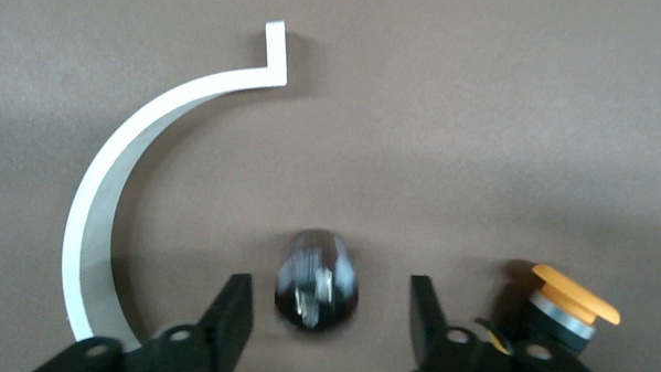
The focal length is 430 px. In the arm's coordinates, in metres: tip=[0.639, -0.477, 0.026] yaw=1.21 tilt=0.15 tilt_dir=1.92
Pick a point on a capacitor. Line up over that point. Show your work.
Capacitor: pixel (317, 280)
Spot straight below the gripper: (329, 311)
Offset right in the image ≈ -0.004 m
Offset up in the image ≈ 0.018 m
Image right, in the arm's axes = (cos(yaw), sin(yaw)) = (cos(1.21), sin(1.21)) = (0.353, 0.936)
Image up, in the arm's axes = (-sin(yaw), cos(yaw)) = (-0.936, 0.353)
Move = offset right · image right + offset up · image up = -0.004 · (0.353, 0.936) + 0.018 · (-0.936, 0.353) = (-0.018, 0.003) m
New position = tip + move = (0.639, -0.477) + (-0.018, 0.003) = (0.621, -0.474) m
Length of the move = √((-0.018)² + 0.003²) = 0.018 m
Lined up before moving (within 0.02 m)? 0.018 < 0.02, so yes
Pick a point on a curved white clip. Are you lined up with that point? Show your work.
Curved white clip: pixel (116, 179)
Spot straight below the gripper: (329, 311)
Offset right in the image ≈ -0.084 m
Offset up in the image ≈ 0.052 m
Image right, in the arm's axes = (cos(yaw), sin(yaw)) = (cos(1.21), sin(1.21)) = (0.353, 0.936)
Image up, in the arm's axes = (-sin(yaw), cos(yaw)) = (-0.936, 0.353)
Move = offset right · image right + offset up · image up = -0.084 · (0.353, 0.936) + 0.052 · (-0.936, 0.353) = (-0.078, -0.060) m
New position = tip + move = (0.639, -0.477) + (-0.078, -0.060) = (0.561, -0.537) m
Length of the move = √((-0.078)² + (-0.060)²) = 0.098 m
Lined up (within 0.02 m)? 0.098 ≥ 0.02, so no
